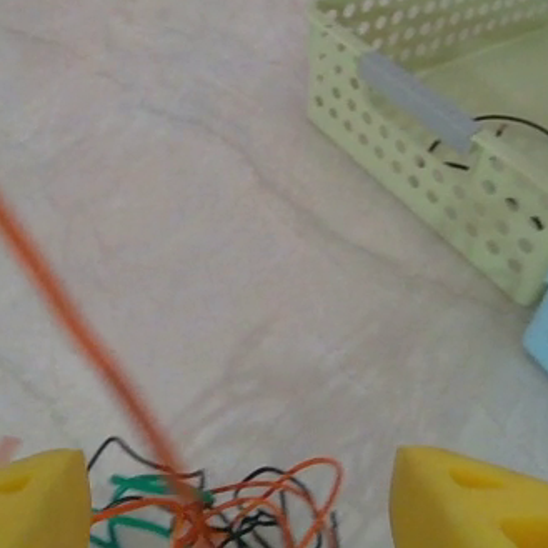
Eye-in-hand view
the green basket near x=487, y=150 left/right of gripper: Right.
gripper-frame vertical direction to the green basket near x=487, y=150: Down.
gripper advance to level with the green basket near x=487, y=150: 8.6 in.
